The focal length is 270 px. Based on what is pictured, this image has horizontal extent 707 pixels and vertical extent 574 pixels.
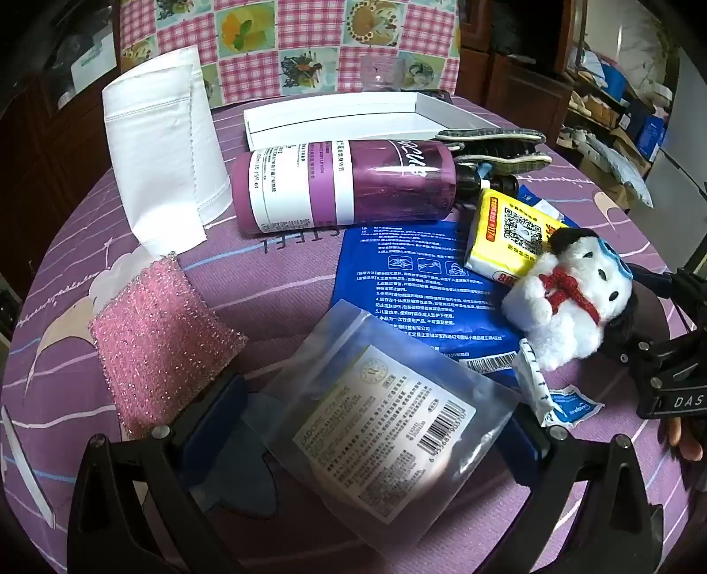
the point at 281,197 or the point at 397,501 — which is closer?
the point at 397,501

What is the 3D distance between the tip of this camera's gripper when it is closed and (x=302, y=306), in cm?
4.2

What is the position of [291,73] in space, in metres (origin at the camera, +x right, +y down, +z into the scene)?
(-0.140, -0.461, 0.405)

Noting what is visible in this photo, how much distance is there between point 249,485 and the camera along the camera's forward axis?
84mm

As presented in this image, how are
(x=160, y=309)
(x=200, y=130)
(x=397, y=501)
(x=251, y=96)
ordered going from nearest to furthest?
1. (x=397, y=501)
2. (x=160, y=309)
3. (x=200, y=130)
4. (x=251, y=96)

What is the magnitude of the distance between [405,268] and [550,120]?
3.076ft

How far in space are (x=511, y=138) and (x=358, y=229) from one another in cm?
12.4

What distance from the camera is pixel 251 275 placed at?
0.494 ft

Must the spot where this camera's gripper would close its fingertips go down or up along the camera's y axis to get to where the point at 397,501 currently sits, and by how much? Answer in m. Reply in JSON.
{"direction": "down", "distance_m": 0.042}

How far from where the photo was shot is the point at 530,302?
0.345 feet

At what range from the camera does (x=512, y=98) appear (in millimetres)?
517

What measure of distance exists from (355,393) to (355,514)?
5.0cm

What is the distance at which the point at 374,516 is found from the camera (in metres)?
0.077

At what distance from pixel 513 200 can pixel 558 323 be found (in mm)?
103

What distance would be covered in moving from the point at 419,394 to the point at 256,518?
0.280 ft

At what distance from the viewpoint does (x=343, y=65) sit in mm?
414

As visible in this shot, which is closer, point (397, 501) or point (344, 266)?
point (397, 501)

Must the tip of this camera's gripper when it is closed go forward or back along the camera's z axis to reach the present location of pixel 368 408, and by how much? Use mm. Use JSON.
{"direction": "back", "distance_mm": 34}

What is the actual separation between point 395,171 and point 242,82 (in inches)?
20.47

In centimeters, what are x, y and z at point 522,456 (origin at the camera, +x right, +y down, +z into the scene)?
(5.2, 5.1, 6.4)

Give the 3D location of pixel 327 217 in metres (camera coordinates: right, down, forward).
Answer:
(-0.019, -0.046, 0.153)

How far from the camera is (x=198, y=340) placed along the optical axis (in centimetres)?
10.7

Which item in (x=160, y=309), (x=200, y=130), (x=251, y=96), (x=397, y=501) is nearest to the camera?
(x=397, y=501)

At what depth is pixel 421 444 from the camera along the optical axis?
88 millimetres

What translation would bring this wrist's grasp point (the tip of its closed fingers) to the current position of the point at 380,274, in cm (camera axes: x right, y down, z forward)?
(1.2, -4.6, 1.3)

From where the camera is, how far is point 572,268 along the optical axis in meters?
0.103

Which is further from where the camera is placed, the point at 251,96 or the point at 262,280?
the point at 251,96
